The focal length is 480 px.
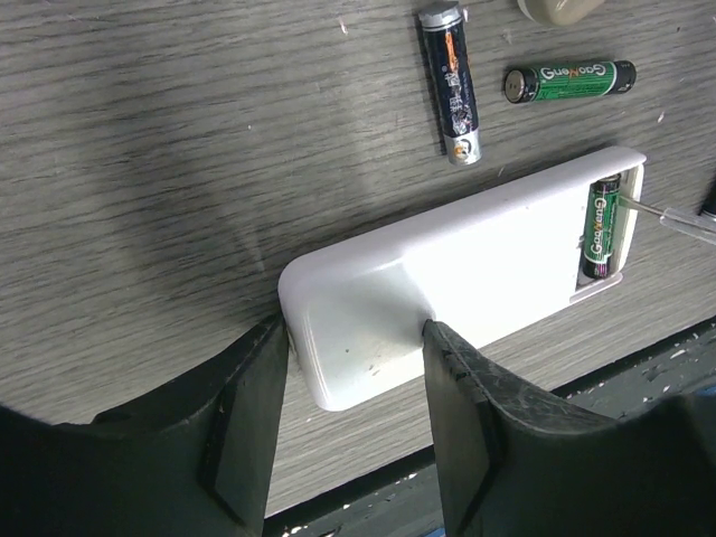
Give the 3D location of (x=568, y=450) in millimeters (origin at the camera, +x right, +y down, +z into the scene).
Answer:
(20, 17, 45)

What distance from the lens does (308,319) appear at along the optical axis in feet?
0.434

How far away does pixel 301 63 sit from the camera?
0.383ft

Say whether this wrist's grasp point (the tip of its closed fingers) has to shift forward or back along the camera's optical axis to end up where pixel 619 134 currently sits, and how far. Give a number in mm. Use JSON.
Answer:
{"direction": "forward", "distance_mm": 20}

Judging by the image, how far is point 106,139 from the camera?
0.356 ft

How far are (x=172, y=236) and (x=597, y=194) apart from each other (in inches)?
5.33

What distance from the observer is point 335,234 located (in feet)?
0.472

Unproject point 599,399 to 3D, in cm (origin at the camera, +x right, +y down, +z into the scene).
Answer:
(13.1, 7.2, 26.0)

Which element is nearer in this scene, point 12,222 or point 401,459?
point 12,222

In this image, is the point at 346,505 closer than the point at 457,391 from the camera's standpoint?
No

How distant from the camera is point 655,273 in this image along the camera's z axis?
8.75 inches

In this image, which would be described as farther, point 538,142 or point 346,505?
point 346,505

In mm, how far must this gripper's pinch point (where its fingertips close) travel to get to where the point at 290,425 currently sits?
53

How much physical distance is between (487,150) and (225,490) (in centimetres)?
12.0

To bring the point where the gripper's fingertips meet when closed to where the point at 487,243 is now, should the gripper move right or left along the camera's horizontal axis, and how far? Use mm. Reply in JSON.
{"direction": "right", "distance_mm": 41}

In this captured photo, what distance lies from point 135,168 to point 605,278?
0.170m

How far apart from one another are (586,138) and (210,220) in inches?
5.00

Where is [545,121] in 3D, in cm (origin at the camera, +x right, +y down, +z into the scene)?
(6.0, -4.7, 15.4)

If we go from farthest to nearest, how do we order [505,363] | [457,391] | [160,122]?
[505,363] > [160,122] > [457,391]

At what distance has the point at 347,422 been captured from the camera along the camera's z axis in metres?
0.188

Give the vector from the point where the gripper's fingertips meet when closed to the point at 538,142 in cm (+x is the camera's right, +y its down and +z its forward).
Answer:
(6.1, -6.0, 0.8)

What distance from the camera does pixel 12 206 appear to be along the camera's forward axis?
0.108 meters

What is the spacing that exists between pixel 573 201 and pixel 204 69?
11.6 cm

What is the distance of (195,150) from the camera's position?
11.7 cm

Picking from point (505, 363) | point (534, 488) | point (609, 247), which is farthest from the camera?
point (505, 363)

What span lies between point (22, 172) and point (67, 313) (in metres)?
0.038

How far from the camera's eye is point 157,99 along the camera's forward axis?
4.27 inches
